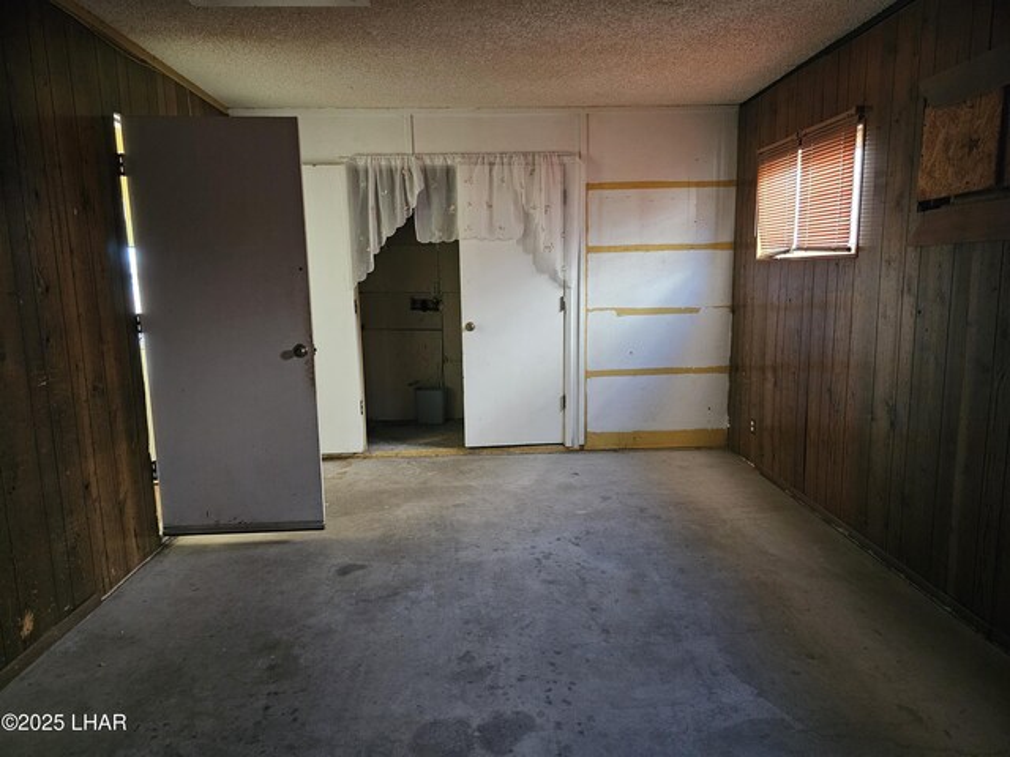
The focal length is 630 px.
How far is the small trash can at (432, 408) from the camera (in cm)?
577.7
